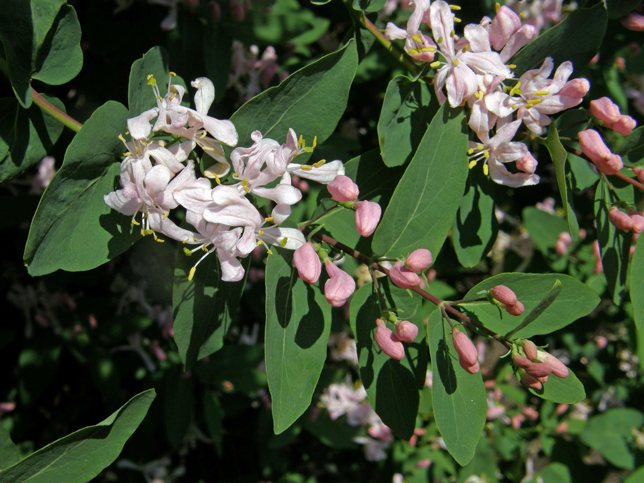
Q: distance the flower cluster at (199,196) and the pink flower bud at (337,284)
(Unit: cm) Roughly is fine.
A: 4 cm
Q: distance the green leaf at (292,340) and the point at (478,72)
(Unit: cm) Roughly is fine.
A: 9 cm
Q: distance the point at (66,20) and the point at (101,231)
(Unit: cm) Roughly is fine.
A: 6 cm
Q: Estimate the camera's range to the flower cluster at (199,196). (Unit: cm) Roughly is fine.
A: 18 cm
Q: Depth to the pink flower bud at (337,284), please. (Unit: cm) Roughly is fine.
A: 18 cm
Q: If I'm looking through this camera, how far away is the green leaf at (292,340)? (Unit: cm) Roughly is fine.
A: 19 cm
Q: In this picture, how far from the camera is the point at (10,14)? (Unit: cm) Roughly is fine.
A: 19 cm
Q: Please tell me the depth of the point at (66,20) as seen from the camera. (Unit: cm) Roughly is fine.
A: 21 cm
